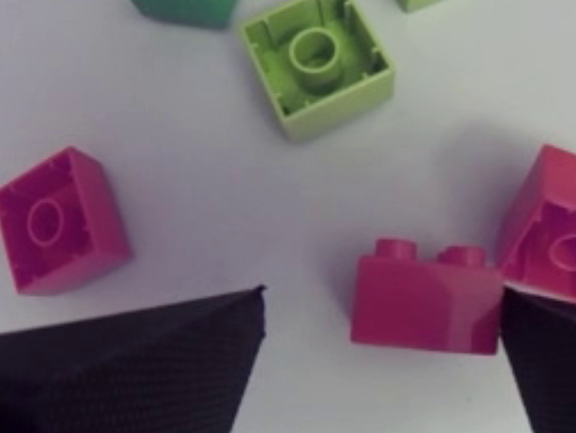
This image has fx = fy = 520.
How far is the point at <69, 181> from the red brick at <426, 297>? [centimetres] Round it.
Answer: That's roughly 11 cm.
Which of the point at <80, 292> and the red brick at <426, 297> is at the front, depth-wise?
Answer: That would be the red brick at <426, 297>.
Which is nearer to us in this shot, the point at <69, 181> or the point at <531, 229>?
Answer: The nearer one is the point at <531, 229>.
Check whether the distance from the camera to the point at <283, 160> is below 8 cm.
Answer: No.
